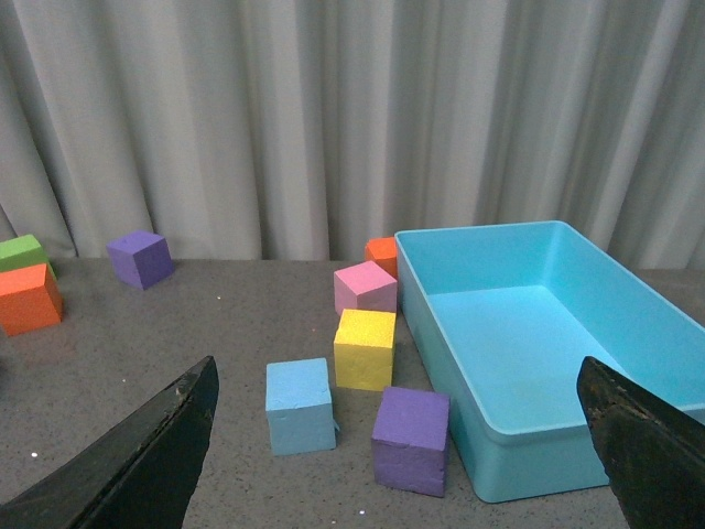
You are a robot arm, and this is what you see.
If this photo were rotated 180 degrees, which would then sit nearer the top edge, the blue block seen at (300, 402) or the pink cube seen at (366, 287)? the blue block
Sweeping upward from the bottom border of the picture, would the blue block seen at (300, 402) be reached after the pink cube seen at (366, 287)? no
